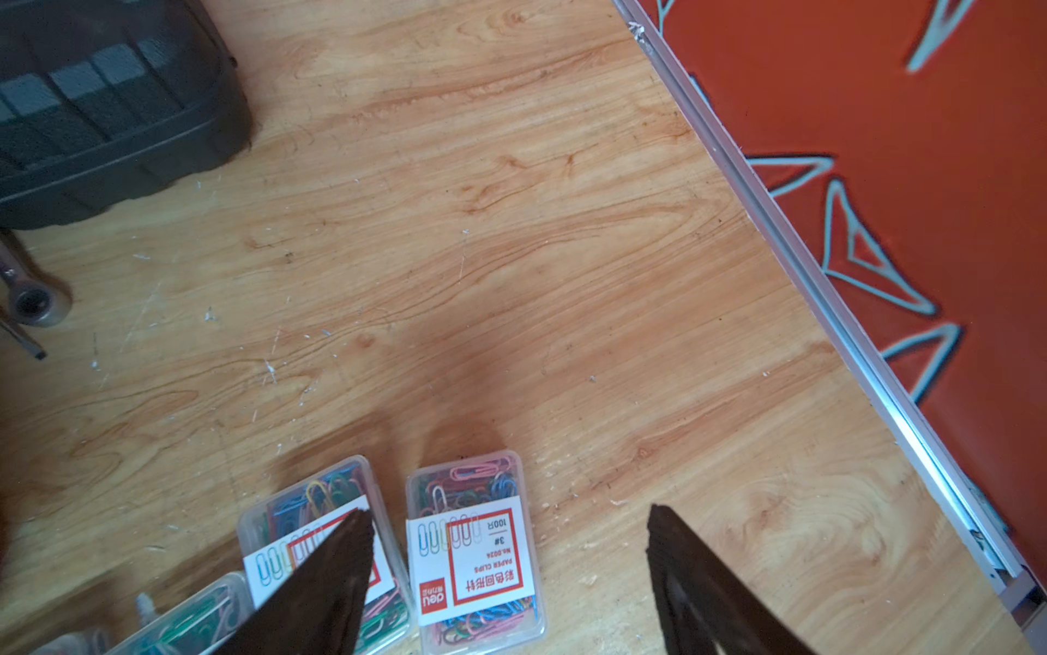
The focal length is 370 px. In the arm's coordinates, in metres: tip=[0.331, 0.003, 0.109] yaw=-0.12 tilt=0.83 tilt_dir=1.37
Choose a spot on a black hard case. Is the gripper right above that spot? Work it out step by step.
Black hard case: at (107, 107)
Spot straight below the gripper: (499, 504)
Offset right in the image ≈ -0.177 m
Offset up in the image ≈ 0.148 m
Image right, in the arm's axes = (cos(yaw), sin(yaw)) = (cos(-0.12), sin(-0.12)) = (0.993, -0.120)
Image up, in the arm's axes = (-sin(yaw), cos(yaw)) = (0.120, 0.993)
Move = offset right · image right + offset up · image up = -0.177 · (0.993, -0.120) + 0.148 · (0.120, 0.993) = (-0.158, 0.168) m
New position = tip + move = (0.331, 0.003) + (-0.158, 0.168) = (0.173, 0.171) m
Distance to move = √((-0.158)² + 0.168²) = 0.231 m
Lined up (within 0.02 m)? 0.231 ≥ 0.02, so no
